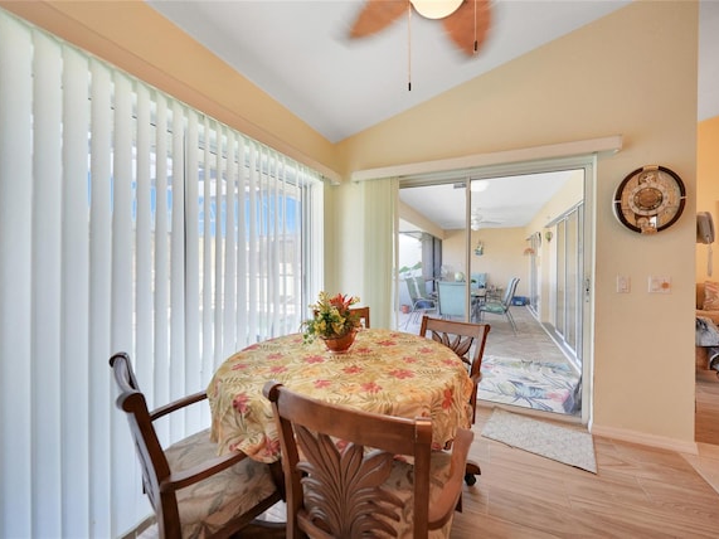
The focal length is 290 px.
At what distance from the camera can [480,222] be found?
362 cm

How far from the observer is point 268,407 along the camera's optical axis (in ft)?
3.22

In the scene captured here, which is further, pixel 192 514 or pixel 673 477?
pixel 673 477

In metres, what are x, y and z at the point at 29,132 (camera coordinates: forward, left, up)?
(1.13, 1.24, 0.51)

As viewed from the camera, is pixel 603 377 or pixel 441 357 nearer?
pixel 441 357

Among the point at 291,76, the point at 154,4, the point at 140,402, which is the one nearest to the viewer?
the point at 140,402

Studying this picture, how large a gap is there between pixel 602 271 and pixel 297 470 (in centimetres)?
248

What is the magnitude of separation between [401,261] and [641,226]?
195 centimetres

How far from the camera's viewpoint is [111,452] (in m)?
1.36

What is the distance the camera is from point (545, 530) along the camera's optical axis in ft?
4.46

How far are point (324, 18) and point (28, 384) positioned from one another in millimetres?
2266

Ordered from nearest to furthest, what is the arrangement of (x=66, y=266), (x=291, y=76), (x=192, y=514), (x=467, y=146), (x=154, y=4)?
(x=192, y=514) → (x=66, y=266) → (x=154, y=4) → (x=291, y=76) → (x=467, y=146)

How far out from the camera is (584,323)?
2.33m

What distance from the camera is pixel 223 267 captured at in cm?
186

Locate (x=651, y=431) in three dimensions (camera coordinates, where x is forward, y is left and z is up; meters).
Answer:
(1.99, -2.13, -1.18)

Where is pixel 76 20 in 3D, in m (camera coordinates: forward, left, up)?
(1.17, 1.11, 0.98)

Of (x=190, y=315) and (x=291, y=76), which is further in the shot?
(x=291, y=76)

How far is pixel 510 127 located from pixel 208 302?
8.82 feet

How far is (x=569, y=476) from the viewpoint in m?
1.69

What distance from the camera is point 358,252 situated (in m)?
3.07

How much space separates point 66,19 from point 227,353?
1.70 meters

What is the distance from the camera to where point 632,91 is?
201cm

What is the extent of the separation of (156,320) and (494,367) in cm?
345
